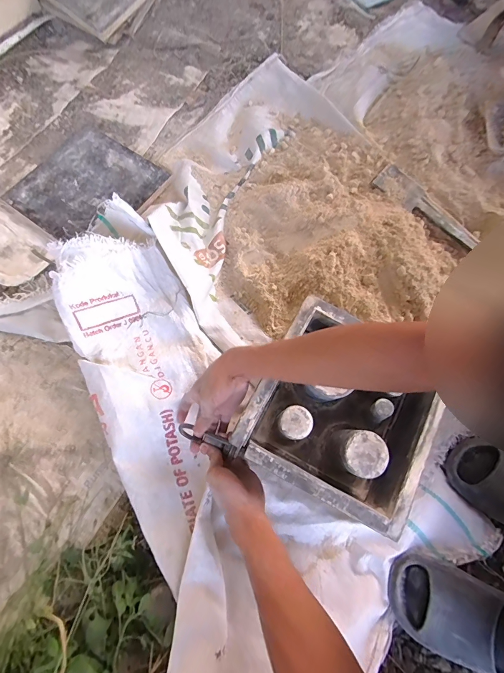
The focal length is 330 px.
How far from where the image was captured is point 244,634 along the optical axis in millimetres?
442

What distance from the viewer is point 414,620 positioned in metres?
0.465

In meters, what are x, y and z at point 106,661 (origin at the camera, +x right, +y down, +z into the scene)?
(-0.188, 0.420, 0.431)

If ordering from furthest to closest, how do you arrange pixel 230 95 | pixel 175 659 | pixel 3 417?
pixel 230 95 → pixel 3 417 → pixel 175 659

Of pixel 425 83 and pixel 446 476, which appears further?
pixel 425 83

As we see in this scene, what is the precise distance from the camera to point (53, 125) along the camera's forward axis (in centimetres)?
73.0

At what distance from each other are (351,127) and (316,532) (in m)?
0.767

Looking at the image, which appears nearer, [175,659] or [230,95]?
[175,659]

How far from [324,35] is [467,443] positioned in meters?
0.936

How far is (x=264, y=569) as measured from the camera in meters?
0.356

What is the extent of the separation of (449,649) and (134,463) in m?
0.499

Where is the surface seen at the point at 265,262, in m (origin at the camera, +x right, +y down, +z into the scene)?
(0.026, -0.137, 0.615)

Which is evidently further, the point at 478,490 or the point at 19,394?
the point at 19,394

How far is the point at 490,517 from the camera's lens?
20.31 inches

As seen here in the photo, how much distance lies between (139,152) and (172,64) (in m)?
0.252

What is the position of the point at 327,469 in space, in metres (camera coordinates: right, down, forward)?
(0.118, 0.207, 0.515)

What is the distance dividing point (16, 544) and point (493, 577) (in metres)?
0.719

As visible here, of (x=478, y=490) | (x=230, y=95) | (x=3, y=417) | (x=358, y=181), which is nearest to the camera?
(x=478, y=490)

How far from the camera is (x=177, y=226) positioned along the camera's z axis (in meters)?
0.608

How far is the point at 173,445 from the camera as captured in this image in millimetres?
538

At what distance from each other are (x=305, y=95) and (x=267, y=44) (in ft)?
0.623

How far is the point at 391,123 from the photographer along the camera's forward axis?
0.698 meters

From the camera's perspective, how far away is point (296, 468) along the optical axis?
429 mm
